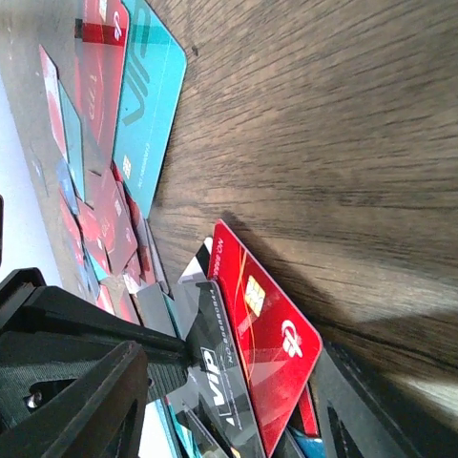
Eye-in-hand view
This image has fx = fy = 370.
Is pulling the teal card at (155, 64) to the right in the photo a way to move it away from the red card at (278, 341)?
(a) no
(b) yes
-> a
If the red card at (278, 341) were slid straight toward the teal card at (155, 64), would it move left or right across the image?
(a) right
(b) left
-> b
